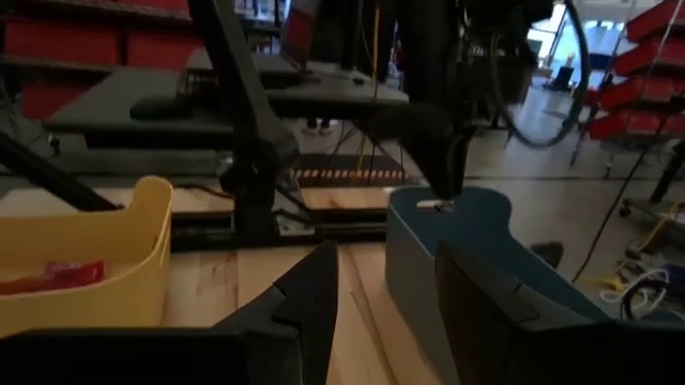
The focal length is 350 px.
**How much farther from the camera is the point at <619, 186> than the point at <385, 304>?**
296 centimetres.

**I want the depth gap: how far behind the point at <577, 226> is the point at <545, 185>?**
63 centimetres.

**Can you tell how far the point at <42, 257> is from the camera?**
38 centimetres.

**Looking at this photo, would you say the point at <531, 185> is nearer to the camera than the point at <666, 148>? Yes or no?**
Yes.

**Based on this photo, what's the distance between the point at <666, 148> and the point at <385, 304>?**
478 centimetres.

